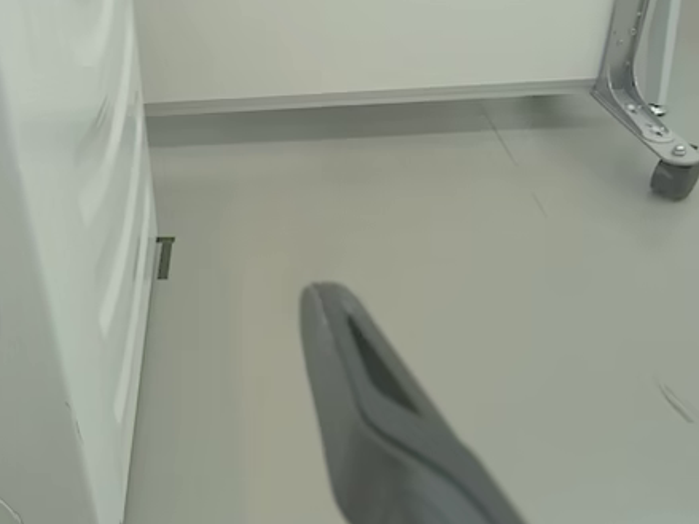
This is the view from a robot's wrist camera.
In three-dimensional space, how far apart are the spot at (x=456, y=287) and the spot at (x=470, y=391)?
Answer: About 14.3 cm
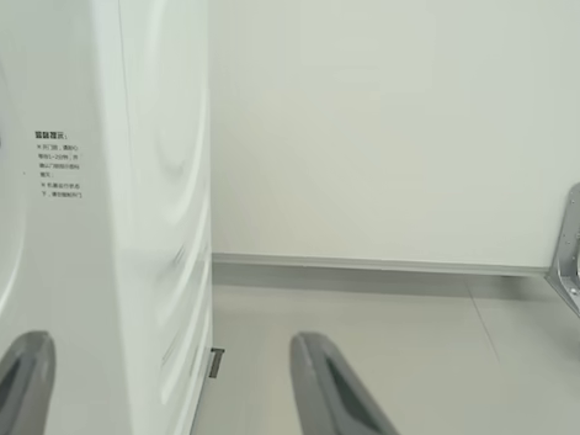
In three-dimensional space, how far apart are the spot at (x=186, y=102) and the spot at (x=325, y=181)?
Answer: About 46.8 cm
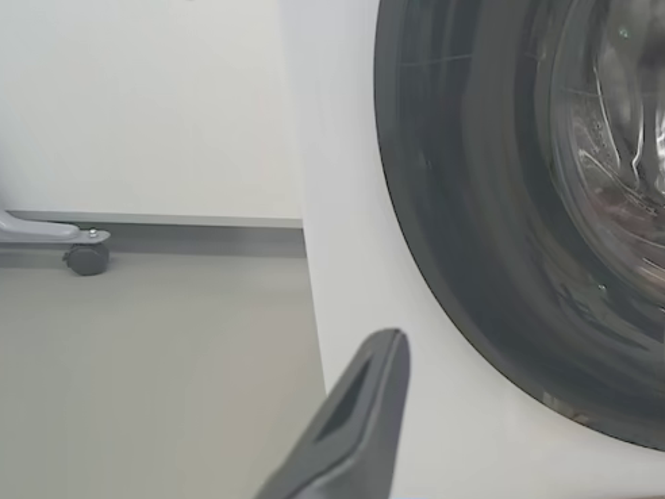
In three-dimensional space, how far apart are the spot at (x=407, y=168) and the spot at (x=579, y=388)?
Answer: About 18.4 cm
